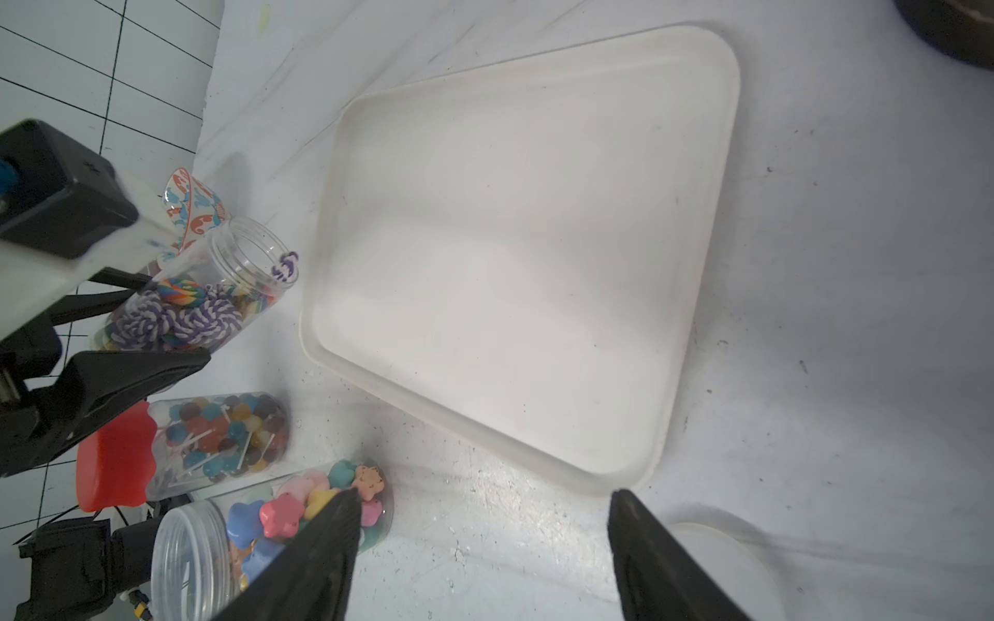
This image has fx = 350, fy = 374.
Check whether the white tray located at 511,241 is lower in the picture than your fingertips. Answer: no
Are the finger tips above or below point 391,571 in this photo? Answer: above
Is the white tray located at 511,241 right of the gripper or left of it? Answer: right
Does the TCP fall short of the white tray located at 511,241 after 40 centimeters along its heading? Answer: no
